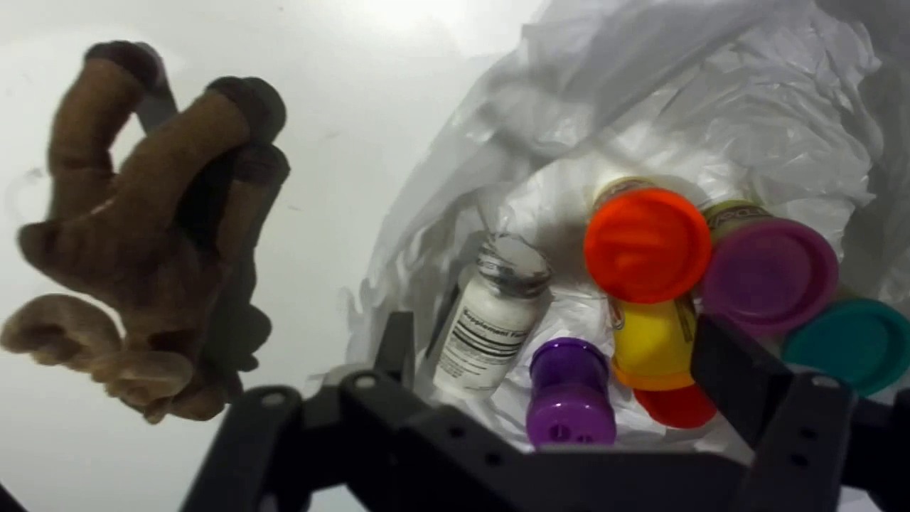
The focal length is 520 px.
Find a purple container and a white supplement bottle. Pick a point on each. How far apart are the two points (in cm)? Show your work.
Purple container: at (571, 395), depth ≈ 25.5 cm
White supplement bottle: at (490, 331), depth ≈ 25.6 cm
Gap in the image plane ≈ 5.0 cm
Depth gap = 25.6 - 25.5 = 0.1 cm
Straight-line distance = √(gap in the image plane² + depth gap²) = √(5.0² + 0.1²) = 5.0 cm
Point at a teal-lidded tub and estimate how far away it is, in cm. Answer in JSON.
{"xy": [850, 345], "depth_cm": 23.4}
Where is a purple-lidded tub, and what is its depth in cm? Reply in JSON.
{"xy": [771, 274], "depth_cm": 22.8}
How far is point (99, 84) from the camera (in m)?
0.250
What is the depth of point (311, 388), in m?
0.357
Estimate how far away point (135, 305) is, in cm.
26.0
